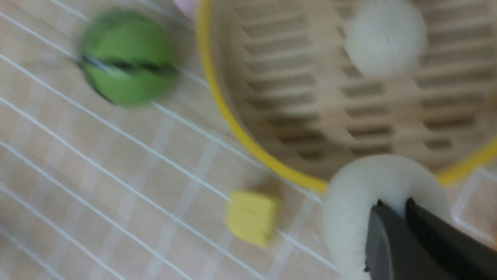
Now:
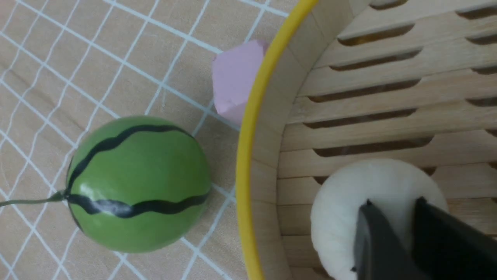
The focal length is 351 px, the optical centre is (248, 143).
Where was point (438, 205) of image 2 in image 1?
on the gripper
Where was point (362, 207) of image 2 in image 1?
on the gripper
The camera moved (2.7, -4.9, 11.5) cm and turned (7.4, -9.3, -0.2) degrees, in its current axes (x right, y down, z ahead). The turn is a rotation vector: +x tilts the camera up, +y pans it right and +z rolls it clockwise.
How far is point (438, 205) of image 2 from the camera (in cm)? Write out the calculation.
Match in image 1: it moves with the camera, so can't triangulate
Estimated depth ≈ 11.6 cm
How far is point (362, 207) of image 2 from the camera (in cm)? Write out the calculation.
Match in image 1: it moves with the camera, so can't triangulate
Estimated depth ≈ 11.6 cm
